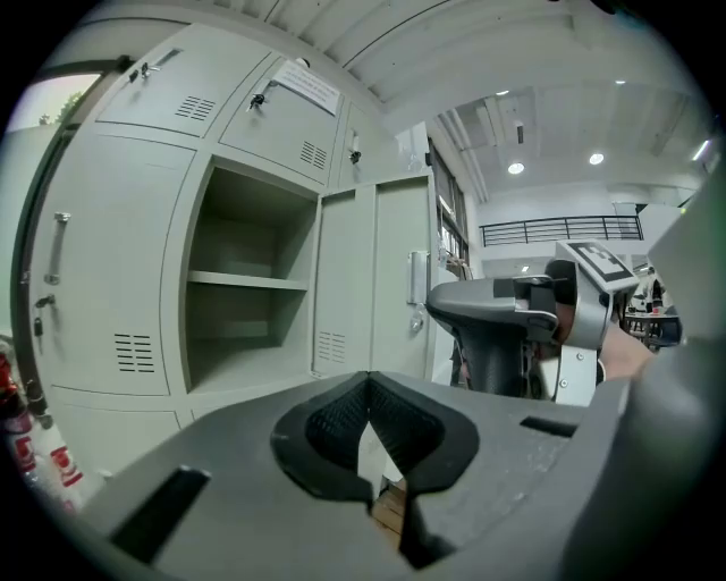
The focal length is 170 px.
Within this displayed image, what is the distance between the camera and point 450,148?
327.9cm

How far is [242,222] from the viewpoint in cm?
54.5

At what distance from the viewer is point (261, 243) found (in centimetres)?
61.0

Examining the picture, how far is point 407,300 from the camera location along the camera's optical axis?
11.20 inches

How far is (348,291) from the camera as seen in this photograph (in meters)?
0.33

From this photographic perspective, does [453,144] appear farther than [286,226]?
Yes

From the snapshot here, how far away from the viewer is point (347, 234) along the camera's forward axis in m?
0.34

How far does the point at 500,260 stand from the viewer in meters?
4.89

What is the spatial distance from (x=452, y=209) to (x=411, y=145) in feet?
9.18

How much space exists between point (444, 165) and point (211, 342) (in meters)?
5.55

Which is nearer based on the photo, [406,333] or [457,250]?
[406,333]

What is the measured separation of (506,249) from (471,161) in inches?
120.92

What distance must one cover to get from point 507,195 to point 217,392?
781.4 centimetres

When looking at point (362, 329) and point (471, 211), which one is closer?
point (362, 329)

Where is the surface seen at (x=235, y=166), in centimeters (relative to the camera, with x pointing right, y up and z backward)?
(-24.6, 23.7, -23.8)

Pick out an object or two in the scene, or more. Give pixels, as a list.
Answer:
- label (307,83)

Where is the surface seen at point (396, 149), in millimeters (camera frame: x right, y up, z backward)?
(139, 613, -614)

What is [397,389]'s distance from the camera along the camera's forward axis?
0.08 m
